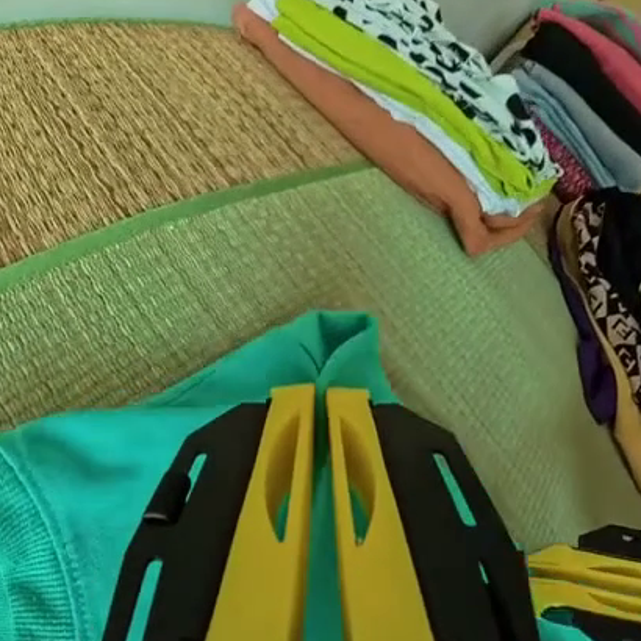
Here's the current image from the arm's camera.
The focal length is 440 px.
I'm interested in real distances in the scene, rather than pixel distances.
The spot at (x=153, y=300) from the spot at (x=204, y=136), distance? Close to 0.182 meters.
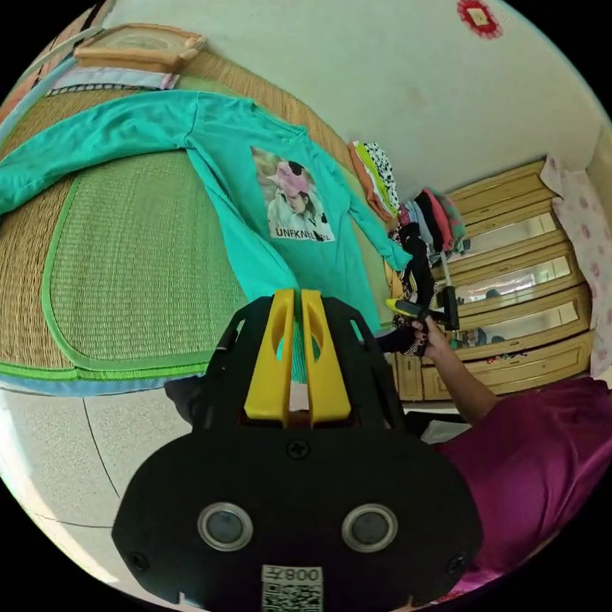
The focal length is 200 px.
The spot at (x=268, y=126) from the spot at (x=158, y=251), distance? Close to 0.519 meters.
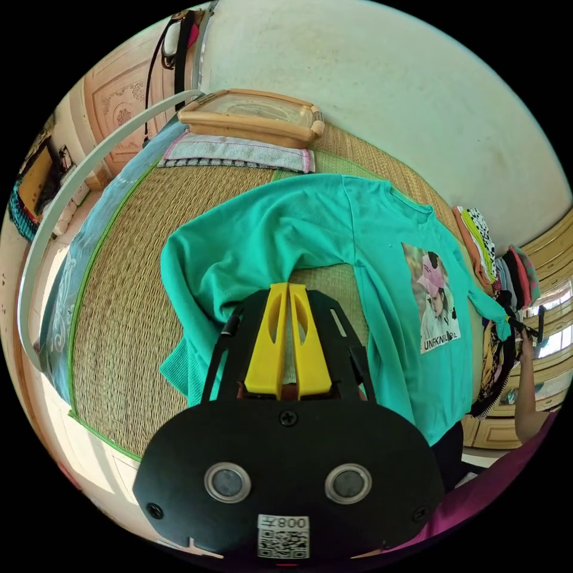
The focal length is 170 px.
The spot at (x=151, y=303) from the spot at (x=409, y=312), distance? Close to 0.463 meters.
